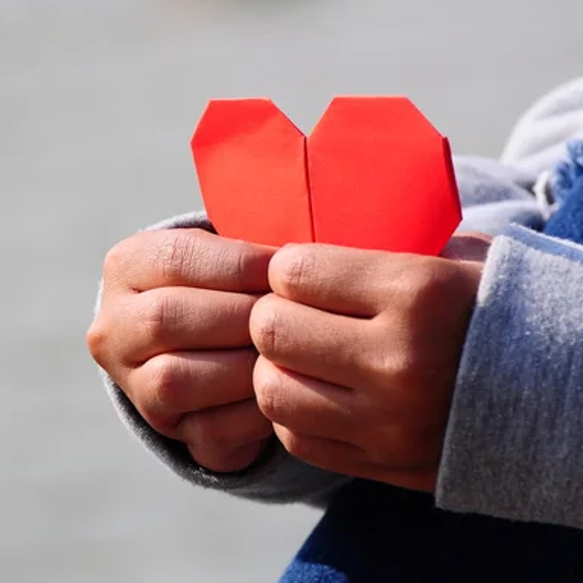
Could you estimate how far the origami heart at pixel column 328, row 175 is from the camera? 65.2 cm
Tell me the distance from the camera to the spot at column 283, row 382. 64.4 cm
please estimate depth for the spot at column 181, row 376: 67.4 cm
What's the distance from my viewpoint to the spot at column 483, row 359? 60.9 cm
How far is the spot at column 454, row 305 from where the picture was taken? 61.7 cm
